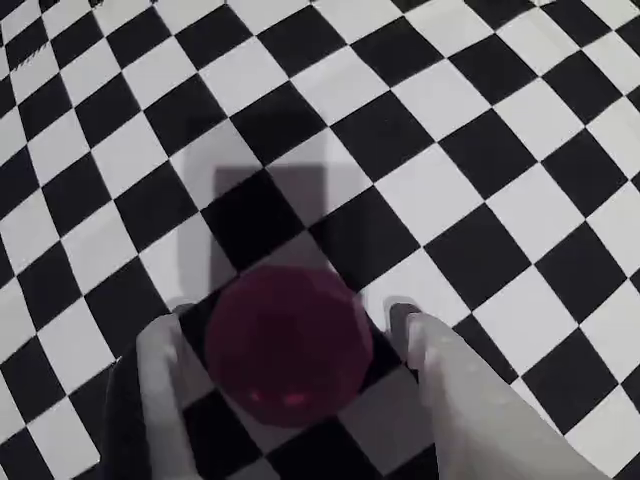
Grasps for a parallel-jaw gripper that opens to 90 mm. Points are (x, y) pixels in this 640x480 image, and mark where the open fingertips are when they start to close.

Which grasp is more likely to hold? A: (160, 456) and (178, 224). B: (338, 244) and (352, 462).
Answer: B

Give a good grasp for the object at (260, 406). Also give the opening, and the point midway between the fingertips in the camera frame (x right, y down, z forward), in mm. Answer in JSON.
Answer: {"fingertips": [[236, 453], [363, 247]], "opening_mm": 57, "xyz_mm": [-14, 26, 120]}

